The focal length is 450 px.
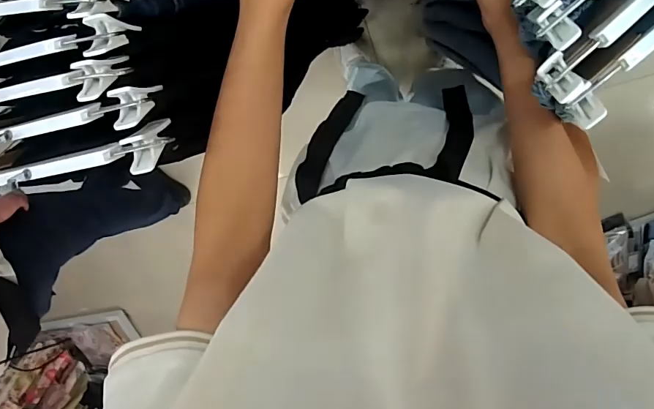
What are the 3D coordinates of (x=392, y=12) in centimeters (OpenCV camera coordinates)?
(19.0, -56.9, 123.3)

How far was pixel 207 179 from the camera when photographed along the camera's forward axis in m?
0.364

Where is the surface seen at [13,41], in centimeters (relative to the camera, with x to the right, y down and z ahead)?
(-34.8, -16.4, 37.6)

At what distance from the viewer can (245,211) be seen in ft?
1.182

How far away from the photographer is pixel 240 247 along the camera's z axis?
13.97 inches

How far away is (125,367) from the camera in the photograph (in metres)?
0.294

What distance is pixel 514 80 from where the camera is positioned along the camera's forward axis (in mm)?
399

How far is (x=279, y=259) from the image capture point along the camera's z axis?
34.5cm

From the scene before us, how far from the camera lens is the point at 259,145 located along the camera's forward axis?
0.359m

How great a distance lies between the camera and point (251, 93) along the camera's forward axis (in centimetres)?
34.4

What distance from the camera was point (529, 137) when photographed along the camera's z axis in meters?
0.394
